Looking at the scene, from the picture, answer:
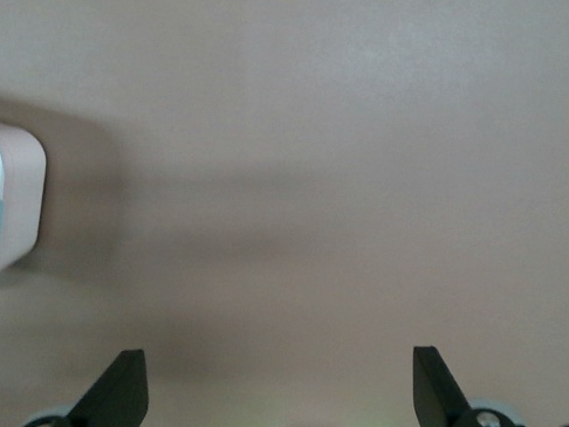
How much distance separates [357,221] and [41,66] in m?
0.496

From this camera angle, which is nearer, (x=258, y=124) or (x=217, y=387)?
(x=258, y=124)

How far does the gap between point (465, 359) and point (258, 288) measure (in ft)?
1.103

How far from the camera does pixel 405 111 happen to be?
0.609 m

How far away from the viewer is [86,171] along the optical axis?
67.2cm

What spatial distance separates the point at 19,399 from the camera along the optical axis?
0.776 metres

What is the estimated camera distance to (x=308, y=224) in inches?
25.97

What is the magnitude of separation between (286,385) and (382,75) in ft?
1.616

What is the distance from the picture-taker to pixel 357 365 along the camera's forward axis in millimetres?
707

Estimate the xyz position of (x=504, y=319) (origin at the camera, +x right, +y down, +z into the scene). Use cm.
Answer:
(33.0, 16.0, 66.8)

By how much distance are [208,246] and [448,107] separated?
1.301 ft

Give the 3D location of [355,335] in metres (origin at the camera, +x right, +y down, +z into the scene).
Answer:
(0.109, 0.185, 0.695)

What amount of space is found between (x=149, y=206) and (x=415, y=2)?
0.467 m

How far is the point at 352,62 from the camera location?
60.0 cm

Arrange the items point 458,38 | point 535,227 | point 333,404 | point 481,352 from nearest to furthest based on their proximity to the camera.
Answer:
point 458,38 < point 535,227 < point 481,352 < point 333,404

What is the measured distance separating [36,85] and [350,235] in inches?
19.44

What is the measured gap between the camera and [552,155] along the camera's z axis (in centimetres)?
60.3

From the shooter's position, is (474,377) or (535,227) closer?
(535,227)

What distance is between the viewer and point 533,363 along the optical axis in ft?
2.230

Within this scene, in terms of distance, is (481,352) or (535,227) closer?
(535,227)

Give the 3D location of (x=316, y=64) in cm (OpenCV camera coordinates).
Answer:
(4.4, -20.2, 60.5)

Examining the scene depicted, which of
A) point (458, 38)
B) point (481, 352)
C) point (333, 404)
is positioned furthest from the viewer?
point (333, 404)

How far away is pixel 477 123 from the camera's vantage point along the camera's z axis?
1.979 ft
